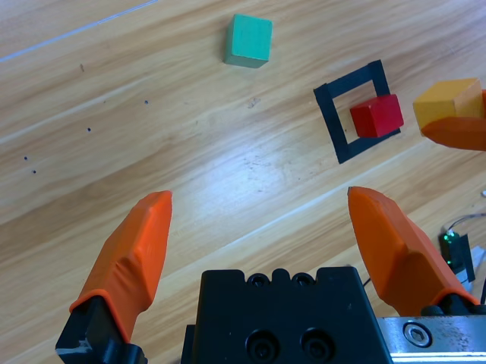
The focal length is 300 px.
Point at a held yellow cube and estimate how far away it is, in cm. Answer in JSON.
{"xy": [447, 103], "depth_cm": 26.1}
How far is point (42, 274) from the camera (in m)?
0.330
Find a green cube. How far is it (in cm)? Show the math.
Pixel: (250, 42)
Edge pixels: (225, 38), (271, 44)
Size in the image = √((271 − 225)² + (44 − 38)²) = 46 px
Actual size ≈ 5.0 cm
Depth = focal length × actual size ÷ size in the image = 300 × 5.0 ÷ 46 = 32.6 cm
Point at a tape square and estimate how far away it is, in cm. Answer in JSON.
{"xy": [330, 114], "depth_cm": 38.0}
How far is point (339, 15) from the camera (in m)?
0.361
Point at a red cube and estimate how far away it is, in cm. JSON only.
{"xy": [376, 115], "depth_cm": 35.0}
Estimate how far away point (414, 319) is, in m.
0.068
